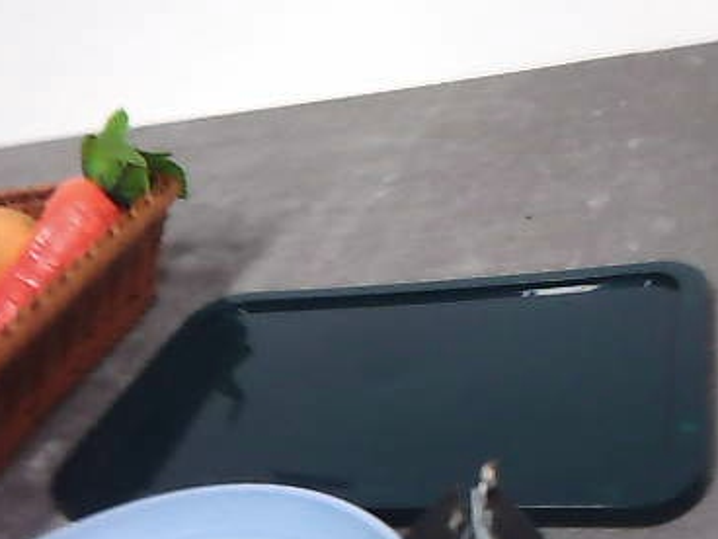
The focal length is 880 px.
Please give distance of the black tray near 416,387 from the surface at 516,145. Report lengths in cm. 27.1 centimeters
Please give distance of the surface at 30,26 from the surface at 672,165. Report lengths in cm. 59.7 centimeters
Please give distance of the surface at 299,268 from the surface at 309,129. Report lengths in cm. 24.7 centimeters
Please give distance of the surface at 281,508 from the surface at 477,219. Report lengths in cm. 25.2 centimeters
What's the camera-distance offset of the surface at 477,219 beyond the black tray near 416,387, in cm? 13.7 centimeters
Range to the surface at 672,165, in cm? 49.8 centimeters
